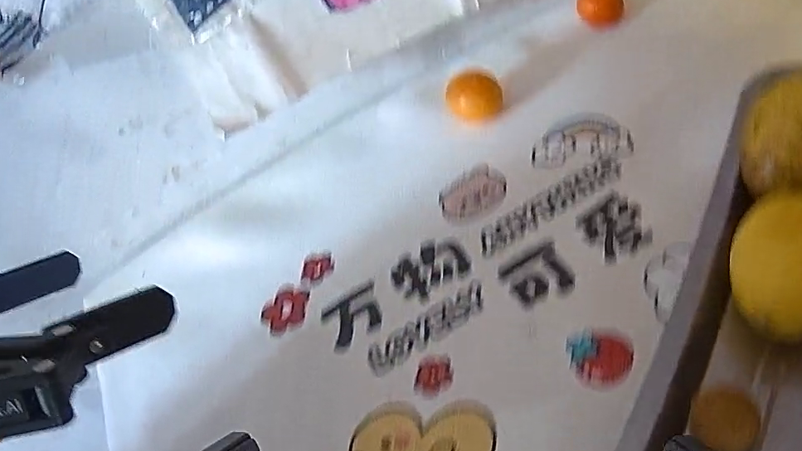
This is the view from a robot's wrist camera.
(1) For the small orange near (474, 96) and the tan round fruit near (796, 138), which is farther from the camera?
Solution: The small orange, by depth.
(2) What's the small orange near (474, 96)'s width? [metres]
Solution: About 0.04 metres.
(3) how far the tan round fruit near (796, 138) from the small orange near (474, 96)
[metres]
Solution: 0.19 metres
